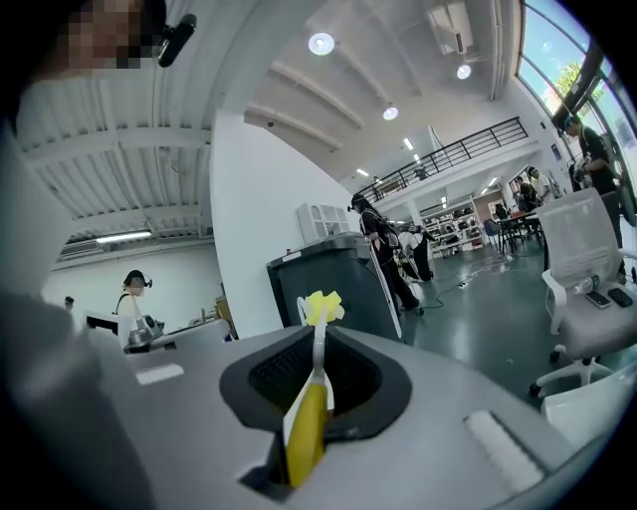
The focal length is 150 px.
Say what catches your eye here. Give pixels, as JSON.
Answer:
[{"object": "brush", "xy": [312, 407]}]

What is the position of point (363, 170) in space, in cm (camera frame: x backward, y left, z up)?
(-557.4, -175.0, 334.6)

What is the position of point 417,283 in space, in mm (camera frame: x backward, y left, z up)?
(-2768, -1997, -633)

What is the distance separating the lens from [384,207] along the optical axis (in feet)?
17.570

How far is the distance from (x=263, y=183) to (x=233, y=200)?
1391mm

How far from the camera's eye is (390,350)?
65 millimetres

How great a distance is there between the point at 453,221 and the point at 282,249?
5.172 metres

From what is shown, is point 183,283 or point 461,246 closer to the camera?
point 183,283

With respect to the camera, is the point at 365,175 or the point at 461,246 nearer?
the point at 461,246

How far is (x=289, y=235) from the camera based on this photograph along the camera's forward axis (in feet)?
6.765

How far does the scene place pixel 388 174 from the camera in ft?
16.631

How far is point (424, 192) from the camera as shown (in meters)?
4.184

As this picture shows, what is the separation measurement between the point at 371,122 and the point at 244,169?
592.3cm

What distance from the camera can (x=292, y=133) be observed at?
4547 mm

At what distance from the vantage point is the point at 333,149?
226.95 inches

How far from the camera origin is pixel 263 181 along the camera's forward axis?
197.7 centimetres

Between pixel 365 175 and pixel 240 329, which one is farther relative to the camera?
pixel 365 175

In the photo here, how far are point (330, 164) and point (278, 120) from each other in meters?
2.930
